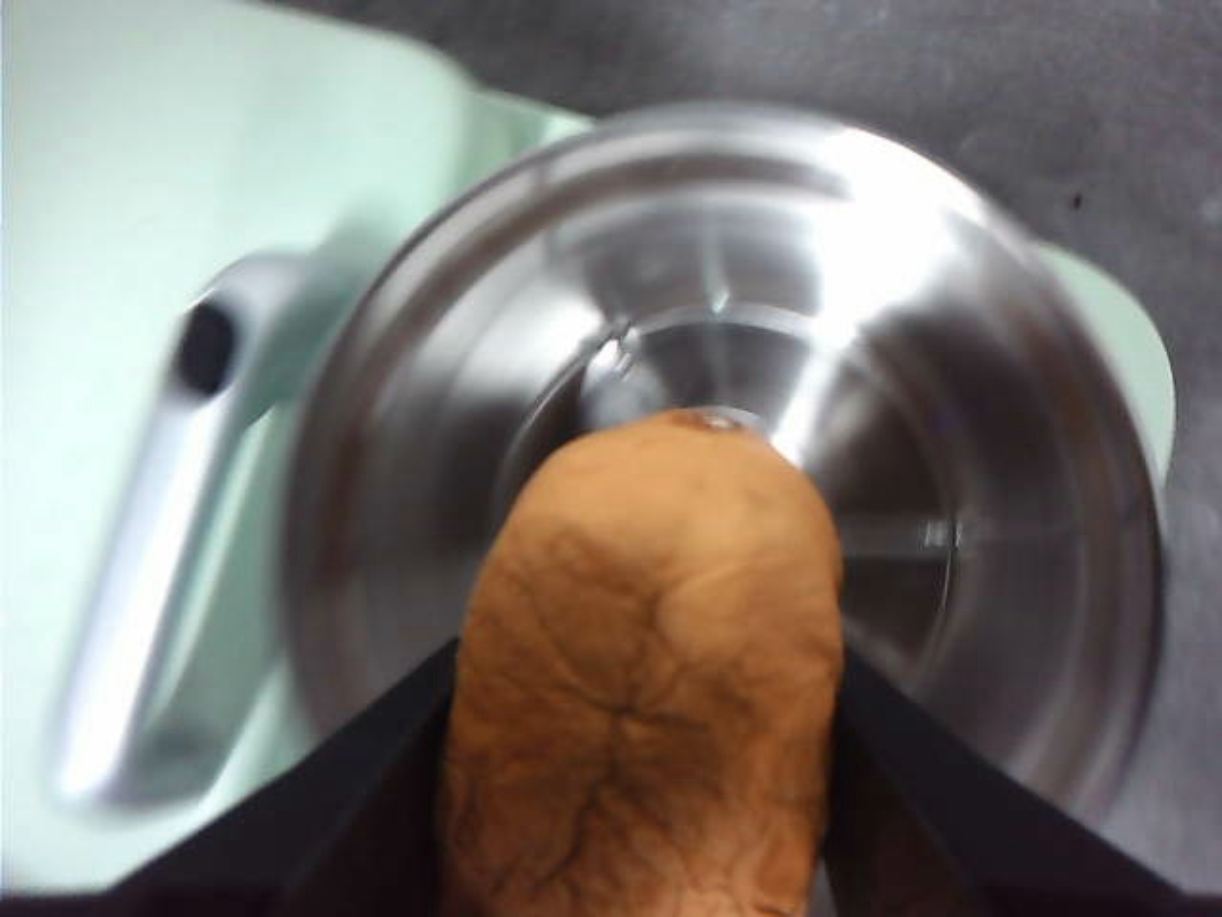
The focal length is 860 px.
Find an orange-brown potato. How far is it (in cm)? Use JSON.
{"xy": [652, 658], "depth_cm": 8.6}
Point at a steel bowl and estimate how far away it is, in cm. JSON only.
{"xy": [930, 342], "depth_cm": 15.5}
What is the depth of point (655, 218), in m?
0.163
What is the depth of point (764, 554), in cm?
8.9
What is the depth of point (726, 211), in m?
0.161
